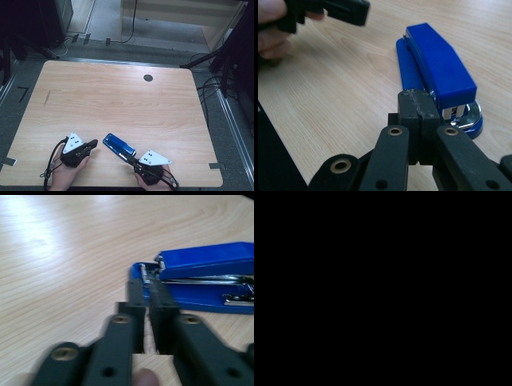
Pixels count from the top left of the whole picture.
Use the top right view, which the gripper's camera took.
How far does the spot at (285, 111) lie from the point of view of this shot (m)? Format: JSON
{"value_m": 0.188}

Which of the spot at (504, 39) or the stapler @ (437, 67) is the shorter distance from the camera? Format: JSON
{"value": "stapler @ (437, 67)"}

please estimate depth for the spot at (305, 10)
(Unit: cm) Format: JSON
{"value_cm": 17.8}

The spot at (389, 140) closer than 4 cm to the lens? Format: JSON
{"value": false}

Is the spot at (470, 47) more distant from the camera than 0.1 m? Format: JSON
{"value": true}

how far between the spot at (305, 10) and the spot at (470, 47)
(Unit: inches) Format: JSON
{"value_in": 7.2}

